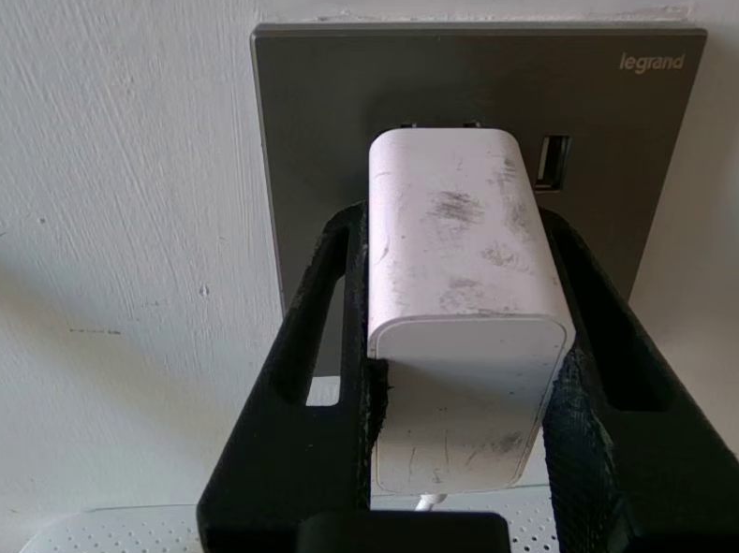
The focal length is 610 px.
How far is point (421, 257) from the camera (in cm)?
9.6
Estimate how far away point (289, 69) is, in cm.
11.7
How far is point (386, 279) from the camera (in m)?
0.094
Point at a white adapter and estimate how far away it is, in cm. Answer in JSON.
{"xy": [472, 325], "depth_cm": 8.9}
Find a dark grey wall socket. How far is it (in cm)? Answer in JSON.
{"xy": [580, 86], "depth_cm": 12.3}
